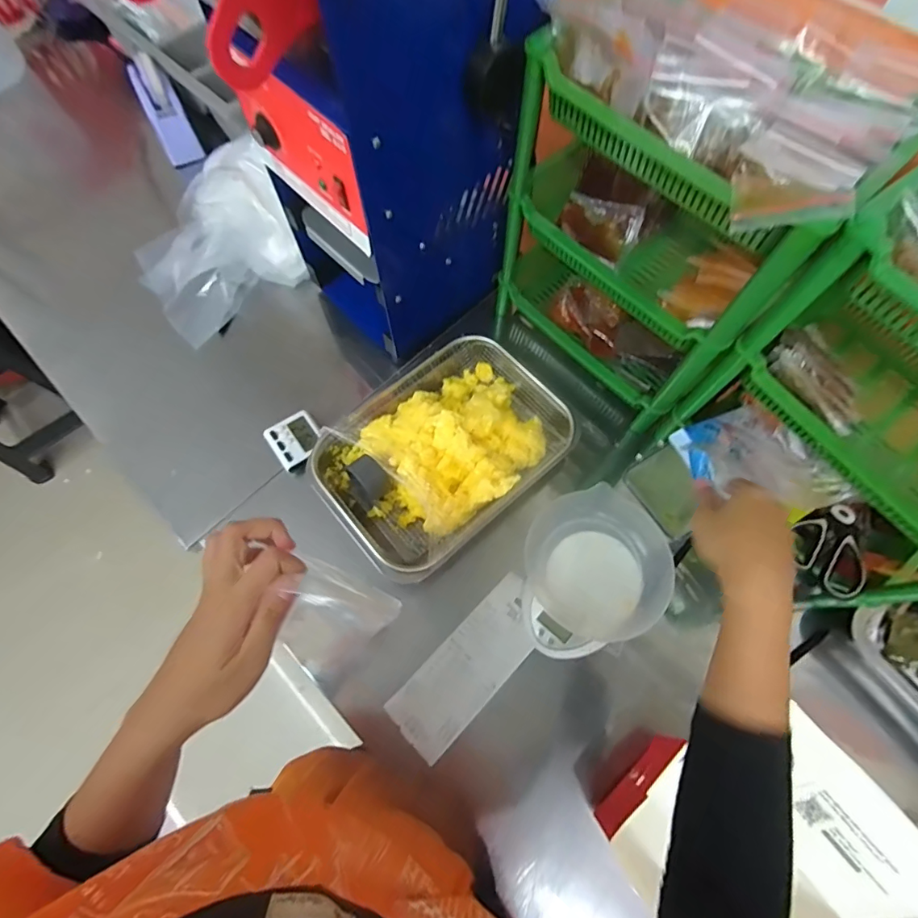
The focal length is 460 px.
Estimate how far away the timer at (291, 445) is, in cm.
61.7
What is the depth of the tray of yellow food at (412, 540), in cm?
58.8
